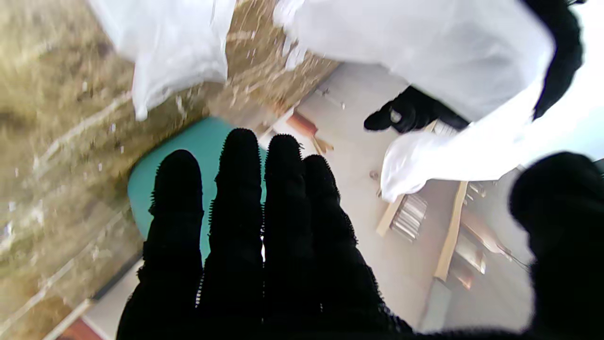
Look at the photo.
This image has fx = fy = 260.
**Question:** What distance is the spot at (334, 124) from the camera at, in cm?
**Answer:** 88 centimeters.

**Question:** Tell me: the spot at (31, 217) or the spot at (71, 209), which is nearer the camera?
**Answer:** The spot at (31, 217).

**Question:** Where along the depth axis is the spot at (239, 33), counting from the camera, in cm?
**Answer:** 27 centimeters.

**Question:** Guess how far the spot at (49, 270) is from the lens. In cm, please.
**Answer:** 28 centimeters.

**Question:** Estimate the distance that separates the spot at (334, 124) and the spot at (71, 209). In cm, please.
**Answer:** 76 centimeters.

